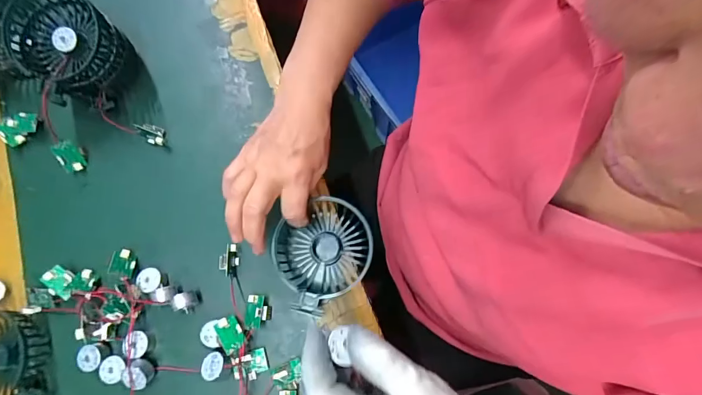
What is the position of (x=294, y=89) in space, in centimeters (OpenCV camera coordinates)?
(-4.9, -9.3, 32.3)

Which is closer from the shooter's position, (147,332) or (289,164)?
(289,164)

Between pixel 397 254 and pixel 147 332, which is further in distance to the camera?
pixel 397 254

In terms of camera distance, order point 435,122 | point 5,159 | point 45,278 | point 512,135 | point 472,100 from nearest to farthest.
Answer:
point 512,135 → point 472,100 → point 435,122 → point 45,278 → point 5,159

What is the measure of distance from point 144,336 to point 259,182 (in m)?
0.186

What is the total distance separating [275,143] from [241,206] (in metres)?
0.060

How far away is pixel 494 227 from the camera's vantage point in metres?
0.275

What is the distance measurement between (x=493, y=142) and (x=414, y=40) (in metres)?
0.759

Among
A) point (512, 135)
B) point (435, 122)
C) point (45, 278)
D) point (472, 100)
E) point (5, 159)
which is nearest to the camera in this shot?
point (512, 135)

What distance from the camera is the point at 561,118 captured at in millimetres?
215

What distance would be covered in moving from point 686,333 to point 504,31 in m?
0.200

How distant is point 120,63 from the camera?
1.283ft

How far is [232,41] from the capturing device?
42.0 centimetres

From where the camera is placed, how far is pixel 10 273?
373 mm

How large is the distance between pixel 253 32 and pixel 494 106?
0.292 metres

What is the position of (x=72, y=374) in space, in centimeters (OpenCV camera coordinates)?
(-26.5, 16.8, 35.4)

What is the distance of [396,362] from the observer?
21.8cm

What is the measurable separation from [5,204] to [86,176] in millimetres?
89

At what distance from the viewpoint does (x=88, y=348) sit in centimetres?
34.1

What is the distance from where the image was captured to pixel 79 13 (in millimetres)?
383

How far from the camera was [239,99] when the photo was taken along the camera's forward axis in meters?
0.405

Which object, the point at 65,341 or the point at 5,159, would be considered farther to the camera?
the point at 5,159

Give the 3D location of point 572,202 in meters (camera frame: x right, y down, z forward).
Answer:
(0.139, 0.003, 0.233)
